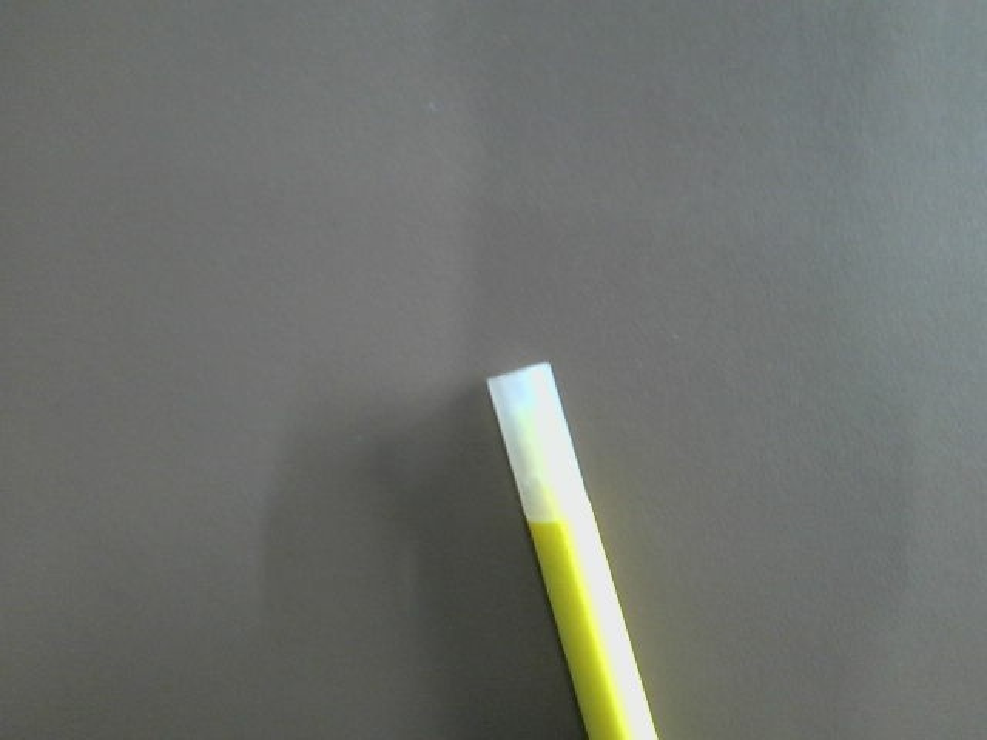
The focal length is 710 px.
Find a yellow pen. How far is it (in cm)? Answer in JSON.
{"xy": [576, 586], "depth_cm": 16.3}
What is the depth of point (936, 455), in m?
0.178
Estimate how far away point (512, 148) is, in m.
0.177
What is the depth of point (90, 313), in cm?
17.5
